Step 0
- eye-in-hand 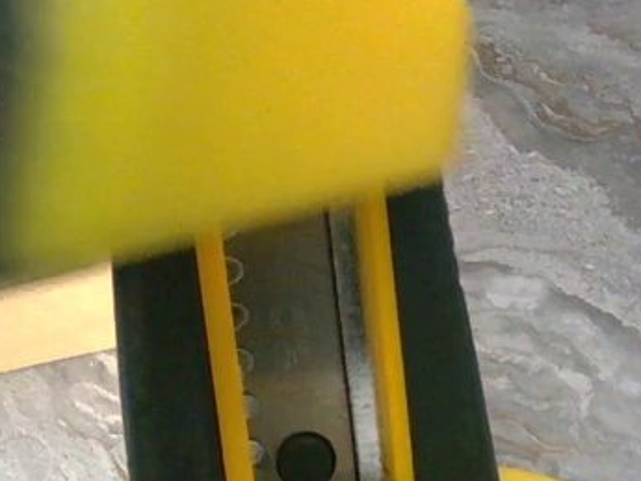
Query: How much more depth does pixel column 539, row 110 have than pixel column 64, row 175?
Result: ~11.6 inches
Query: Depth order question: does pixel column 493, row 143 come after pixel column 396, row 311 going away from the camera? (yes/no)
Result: yes
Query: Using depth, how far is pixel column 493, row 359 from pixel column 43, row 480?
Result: ~8.4 inches
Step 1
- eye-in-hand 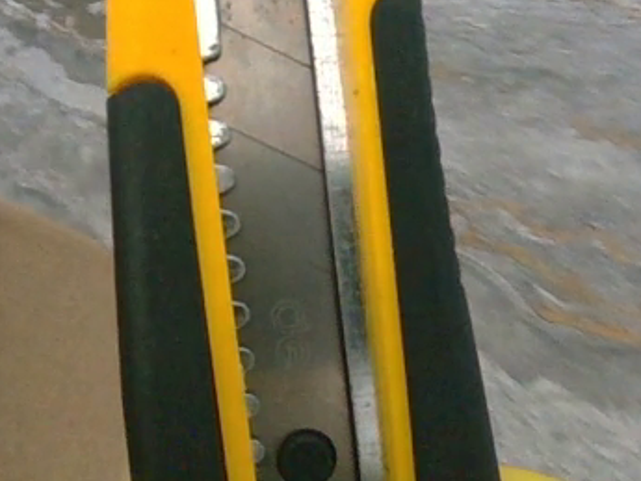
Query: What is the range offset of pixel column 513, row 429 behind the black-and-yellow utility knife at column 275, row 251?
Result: ~4.3 inches
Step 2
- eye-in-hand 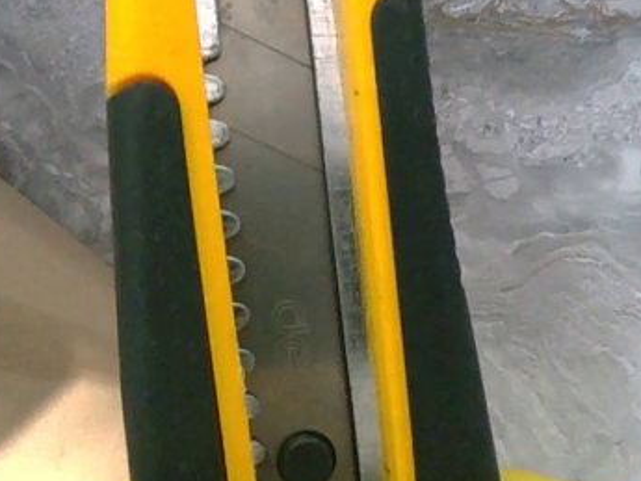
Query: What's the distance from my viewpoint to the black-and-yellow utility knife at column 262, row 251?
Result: ~2.9 inches
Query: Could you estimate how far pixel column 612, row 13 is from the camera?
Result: ~10.7 inches
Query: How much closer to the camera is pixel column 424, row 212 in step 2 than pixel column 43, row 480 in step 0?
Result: 10.8 inches
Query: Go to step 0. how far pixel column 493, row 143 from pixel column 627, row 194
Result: ~2.5 inches
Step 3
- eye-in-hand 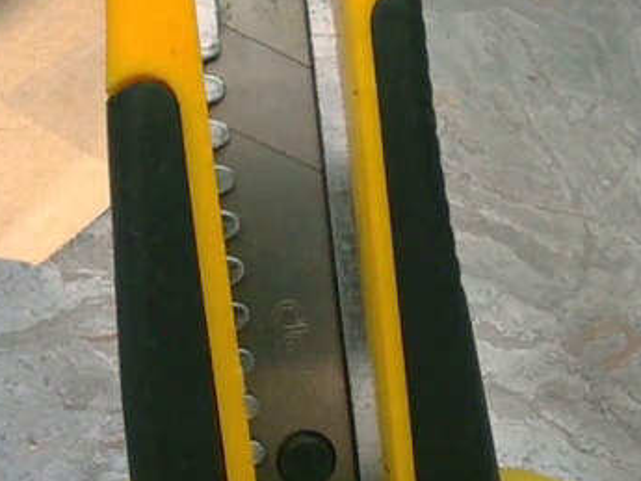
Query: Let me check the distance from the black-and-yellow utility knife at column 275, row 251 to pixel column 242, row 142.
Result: ~0.5 inches
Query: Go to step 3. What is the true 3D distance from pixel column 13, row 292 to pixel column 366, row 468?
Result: ~7.2 inches
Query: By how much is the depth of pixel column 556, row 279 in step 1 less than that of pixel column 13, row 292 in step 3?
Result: 1.4 inches
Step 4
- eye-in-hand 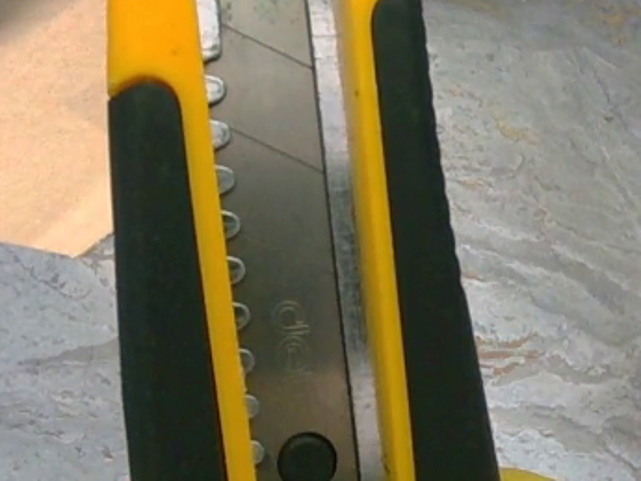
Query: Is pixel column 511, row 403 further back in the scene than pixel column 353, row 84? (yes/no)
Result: yes
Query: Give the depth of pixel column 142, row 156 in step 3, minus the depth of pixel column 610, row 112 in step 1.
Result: -5.3 inches
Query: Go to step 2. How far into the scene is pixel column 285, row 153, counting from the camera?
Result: ~2.9 inches
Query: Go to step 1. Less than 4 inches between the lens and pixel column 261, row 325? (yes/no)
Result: yes
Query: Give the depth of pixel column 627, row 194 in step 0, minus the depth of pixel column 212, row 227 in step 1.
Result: 9.2 inches
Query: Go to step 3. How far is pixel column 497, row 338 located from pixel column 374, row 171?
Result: ~6.2 inches
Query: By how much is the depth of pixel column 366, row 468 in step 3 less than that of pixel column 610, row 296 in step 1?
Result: 4.4 inches
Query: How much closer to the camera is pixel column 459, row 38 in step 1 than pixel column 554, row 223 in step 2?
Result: 1.3 inches
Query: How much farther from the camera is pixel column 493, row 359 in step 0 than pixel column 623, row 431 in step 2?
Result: 2.4 inches
